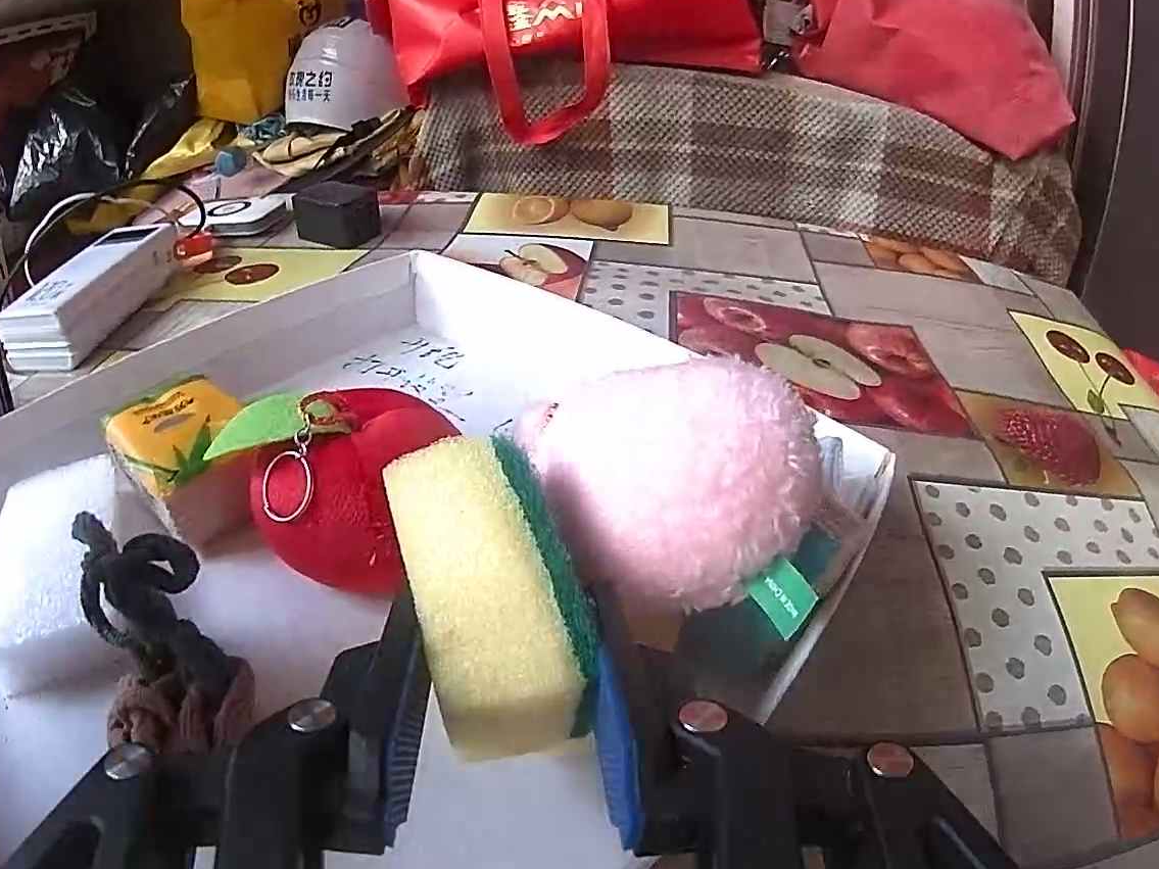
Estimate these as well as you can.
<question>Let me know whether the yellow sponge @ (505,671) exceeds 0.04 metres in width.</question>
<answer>No</answer>
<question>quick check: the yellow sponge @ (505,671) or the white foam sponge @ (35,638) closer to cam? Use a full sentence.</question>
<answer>Of the yellow sponge @ (505,671) and the white foam sponge @ (35,638), the one in front from the camera's view is the yellow sponge.</answer>
